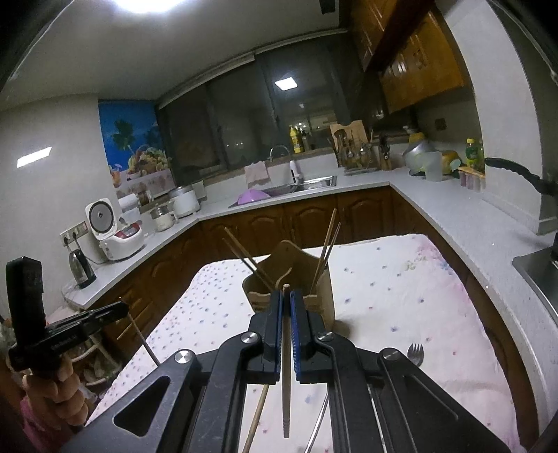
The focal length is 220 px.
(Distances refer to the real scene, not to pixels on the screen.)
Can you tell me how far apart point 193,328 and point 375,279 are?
18.79 inches

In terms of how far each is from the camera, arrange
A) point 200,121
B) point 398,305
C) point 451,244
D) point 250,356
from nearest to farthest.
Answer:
point 250,356
point 398,305
point 451,244
point 200,121

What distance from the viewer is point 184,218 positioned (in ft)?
5.697

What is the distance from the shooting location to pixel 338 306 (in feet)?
1.466

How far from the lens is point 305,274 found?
1.283 feet

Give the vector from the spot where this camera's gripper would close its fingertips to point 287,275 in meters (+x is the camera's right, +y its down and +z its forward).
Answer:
(0.007, 0.027, 0.253)

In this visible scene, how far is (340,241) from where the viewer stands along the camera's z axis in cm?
142.1

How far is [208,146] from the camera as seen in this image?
2.082 m

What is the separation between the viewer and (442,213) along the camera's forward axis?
0.581m

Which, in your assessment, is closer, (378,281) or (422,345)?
(422,345)

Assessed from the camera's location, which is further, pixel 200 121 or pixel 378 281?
pixel 200 121

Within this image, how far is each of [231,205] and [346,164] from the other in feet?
3.148

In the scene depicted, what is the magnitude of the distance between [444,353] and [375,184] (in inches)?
44.70

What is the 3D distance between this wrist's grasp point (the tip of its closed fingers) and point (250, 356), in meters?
0.060

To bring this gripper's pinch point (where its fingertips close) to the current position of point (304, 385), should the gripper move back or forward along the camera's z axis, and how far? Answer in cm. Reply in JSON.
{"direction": "forward", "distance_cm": 16.2}

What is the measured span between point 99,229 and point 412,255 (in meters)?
1.742

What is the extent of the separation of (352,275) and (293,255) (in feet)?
0.740

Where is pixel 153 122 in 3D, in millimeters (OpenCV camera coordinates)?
(-1508, -1369, 1904)

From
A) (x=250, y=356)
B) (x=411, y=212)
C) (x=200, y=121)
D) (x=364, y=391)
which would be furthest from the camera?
(x=200, y=121)

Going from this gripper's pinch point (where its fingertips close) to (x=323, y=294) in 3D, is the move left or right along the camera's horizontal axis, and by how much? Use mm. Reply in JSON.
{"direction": "right", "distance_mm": 65}

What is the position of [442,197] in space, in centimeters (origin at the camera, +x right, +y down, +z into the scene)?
(66.5, -17.5, 70.6)

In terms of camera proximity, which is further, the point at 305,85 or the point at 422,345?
the point at 305,85

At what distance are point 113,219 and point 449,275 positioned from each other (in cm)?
186.5

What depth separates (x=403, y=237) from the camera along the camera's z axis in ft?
1.940

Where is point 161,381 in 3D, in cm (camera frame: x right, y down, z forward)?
(-3.9, 4.6, 4.9)

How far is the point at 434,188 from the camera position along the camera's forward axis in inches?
32.73

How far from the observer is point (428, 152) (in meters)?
0.915
